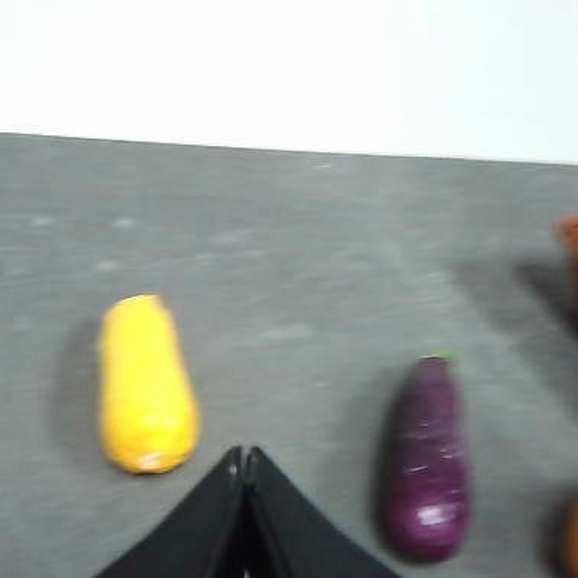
Q: Suppose the purple eggplant is rotated so it points at the yellow corn cob. Does it then point left or right in the camera's view?
A: left
Q: Would packing the yellow corn cob away shrink the tally of items right of the gripper in the camera's view?
A: no
Q: Sideways bump of the purple eggplant with the gripper: leading edge is left or right, camera view?
A: right
